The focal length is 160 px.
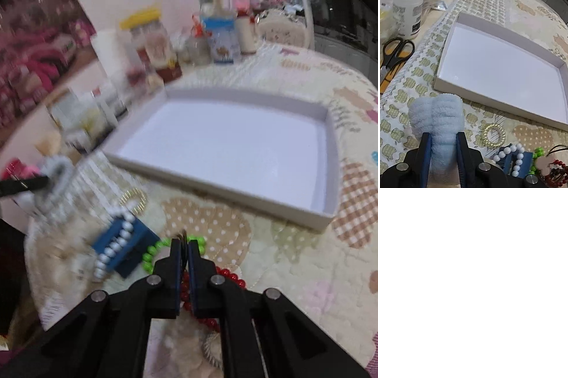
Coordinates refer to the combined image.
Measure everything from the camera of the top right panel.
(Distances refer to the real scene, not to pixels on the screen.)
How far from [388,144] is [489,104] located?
0.163 m

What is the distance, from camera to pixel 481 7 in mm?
446

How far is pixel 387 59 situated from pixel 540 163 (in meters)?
0.312

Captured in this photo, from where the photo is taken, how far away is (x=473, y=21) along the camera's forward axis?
0.345 metres

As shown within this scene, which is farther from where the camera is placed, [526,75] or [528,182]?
[526,75]

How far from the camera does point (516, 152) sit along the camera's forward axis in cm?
20.8

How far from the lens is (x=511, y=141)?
24.8 centimetres

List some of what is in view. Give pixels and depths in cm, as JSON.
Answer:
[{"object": "fluffy light-blue scrunchie", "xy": [437, 115], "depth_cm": 12.0}, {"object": "white tray", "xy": [442, 81], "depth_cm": 21.9}, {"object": "quilt stand scissors", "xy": [391, 64], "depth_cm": 22.8}]

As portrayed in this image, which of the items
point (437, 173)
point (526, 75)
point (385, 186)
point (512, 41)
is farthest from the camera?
point (512, 41)

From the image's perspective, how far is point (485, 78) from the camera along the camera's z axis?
0.290 m

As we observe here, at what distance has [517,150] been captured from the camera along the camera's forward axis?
0.675ft

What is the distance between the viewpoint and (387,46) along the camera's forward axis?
24.6cm

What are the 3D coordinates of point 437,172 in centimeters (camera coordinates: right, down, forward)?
(-2.6, 5.9, 10.4)

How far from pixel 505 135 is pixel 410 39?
254 mm

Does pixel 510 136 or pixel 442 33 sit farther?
pixel 442 33

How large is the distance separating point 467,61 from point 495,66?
60mm

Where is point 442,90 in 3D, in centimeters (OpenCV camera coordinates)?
(-4.8, -0.6, 23.7)

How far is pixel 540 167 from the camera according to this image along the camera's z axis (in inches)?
8.81
